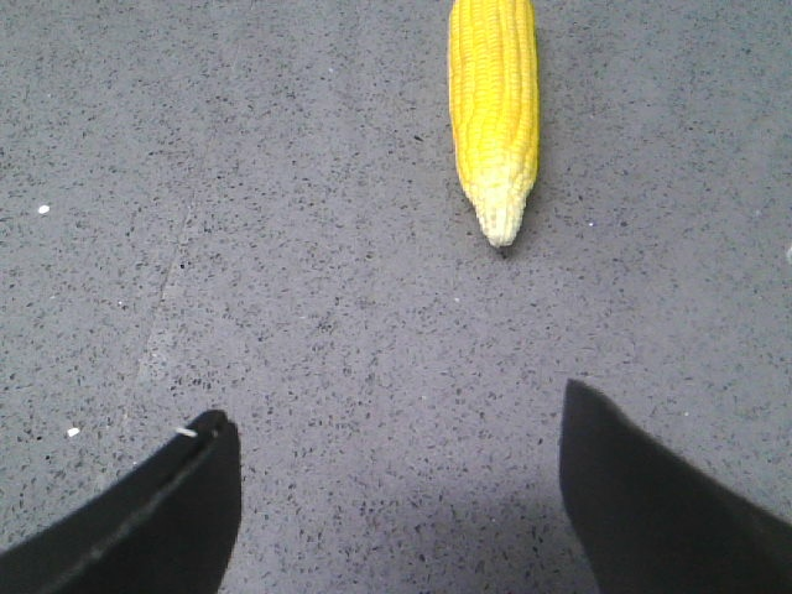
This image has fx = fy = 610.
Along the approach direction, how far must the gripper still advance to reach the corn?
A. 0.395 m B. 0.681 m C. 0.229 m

C

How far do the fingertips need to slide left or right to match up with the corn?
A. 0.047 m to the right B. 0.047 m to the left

A

